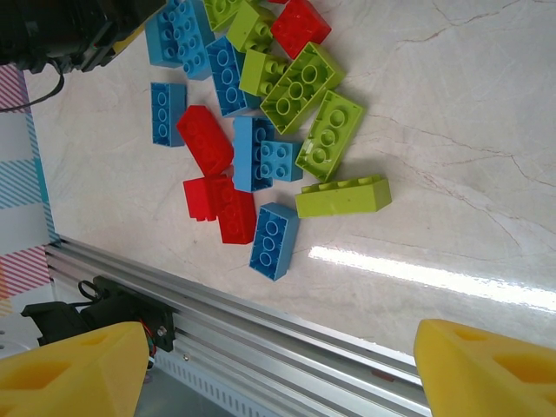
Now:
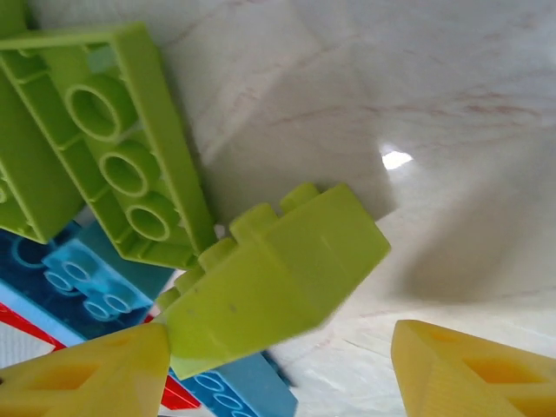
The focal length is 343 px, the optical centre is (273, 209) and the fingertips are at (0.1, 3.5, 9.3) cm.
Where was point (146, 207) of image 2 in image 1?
[324, 151]
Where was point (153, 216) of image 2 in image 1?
[323, 156]
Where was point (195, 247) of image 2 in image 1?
[327, 175]
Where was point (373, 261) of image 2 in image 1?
[388, 203]
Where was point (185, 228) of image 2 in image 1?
[331, 165]
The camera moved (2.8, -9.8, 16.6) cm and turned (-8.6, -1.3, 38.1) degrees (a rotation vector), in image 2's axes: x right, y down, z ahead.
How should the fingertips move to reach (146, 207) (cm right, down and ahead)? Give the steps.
Match in image 1: (324, 151)
Lens distortion: small
Corrected for the turn = (324, 151) rotated by (8.6, 1.3, -38.1) degrees = (268, 77)
Disparity in y = 77 − 207 = -130 px
Pixels from centre = 77 − 209 = -132 px
Depth = (focal length × move down − pixels from centre × move ahead) ÷ disparity = (343 × (-9.8) − (-132) × 16.6) ÷ (-130) = (-3361.4 − (-2191.2)) ÷ (-130) = -1170.2 ÷ (-130) = 9.0 cm
Right of the camera = (x − centre x) × depth ÷ focal length = (146 − 273) × 9.0 ÷ 343 = -3.3 cm
Down from the camera = (y − centre y) × depth ÷ focal length = (207 − 209) × 9.0 ÷ 343 = -0.1 cm
Offset = (right, down, depth) − fingertips = (-3.3, -0.1, 9.0) − (0.1, 3.5, 9.3) = (-3.4, -3.6, -0.3) cm
Between the fingers? no
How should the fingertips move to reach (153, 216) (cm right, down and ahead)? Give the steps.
Match in image 1: (323, 156)
Lens distortion: small
Corrected for the turn = (323, 156) rotated by (8.6, 1.3, -38.1) degrees = (270, 82)
Disparity in y = 82 − 216 = -134 px
Pixels from centre = 82 − 209 = -127 px
Depth = (focal length × move down − pixels from centre × move ahead) ÷ disparity = (343 × (-9.8) − (-127) × 16.6) ÷ (-134) = (-3361.4 − (-2108.2)) ÷ (-134) = -1253.2 ÷ (-134) = 9.4 cm
Right of the camera = (x − centre x) × depth ÷ focal length = (153 − 273) × 9.4 ÷ 343 = -3.3 cm
Down from the camera = (y − centre y) × depth ÷ focal length = (216 − 209) × 9.4 ÷ 343 = 0.2 cm
Offset = (right, down, depth) − fingertips = (-3.3, 0.2, 9.4) − (0.1, 3.5, 9.3) = (-3.4, -3.3, 0.1) cm
Between the fingers? no
